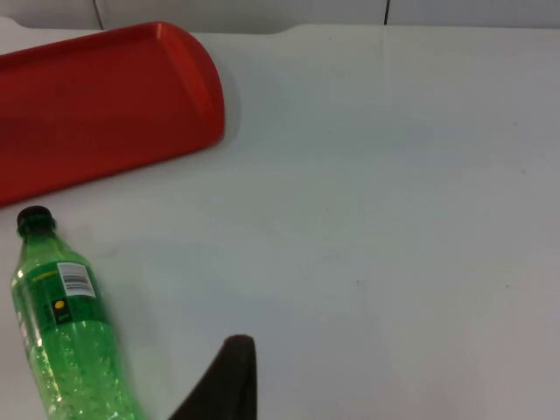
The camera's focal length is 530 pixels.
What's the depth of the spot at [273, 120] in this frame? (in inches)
About 23.9 in
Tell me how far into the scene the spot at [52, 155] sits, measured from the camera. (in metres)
About 0.571 m
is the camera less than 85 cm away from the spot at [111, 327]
Yes
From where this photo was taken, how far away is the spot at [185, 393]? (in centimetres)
About 40.5 cm
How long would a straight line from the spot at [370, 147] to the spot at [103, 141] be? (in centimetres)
About 29.0 cm
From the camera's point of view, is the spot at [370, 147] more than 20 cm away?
Yes
